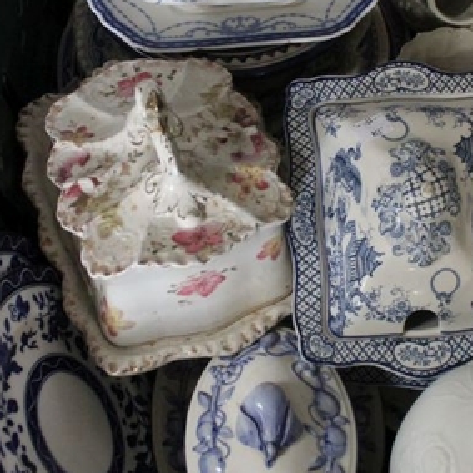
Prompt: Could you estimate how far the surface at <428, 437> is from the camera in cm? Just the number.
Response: 81

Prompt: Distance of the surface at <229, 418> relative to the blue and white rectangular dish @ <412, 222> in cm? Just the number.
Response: 17

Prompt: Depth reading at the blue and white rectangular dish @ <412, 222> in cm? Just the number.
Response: 85

